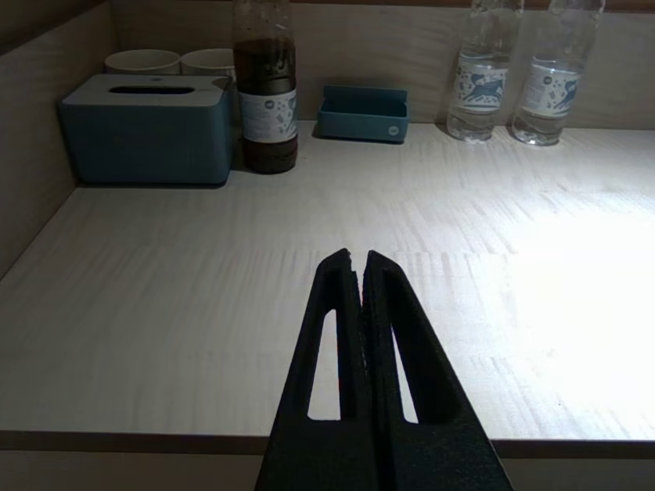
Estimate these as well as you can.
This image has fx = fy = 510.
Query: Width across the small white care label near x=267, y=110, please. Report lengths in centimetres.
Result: 5.8 cm.
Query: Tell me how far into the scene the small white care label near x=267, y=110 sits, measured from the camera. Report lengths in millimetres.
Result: 539 mm.
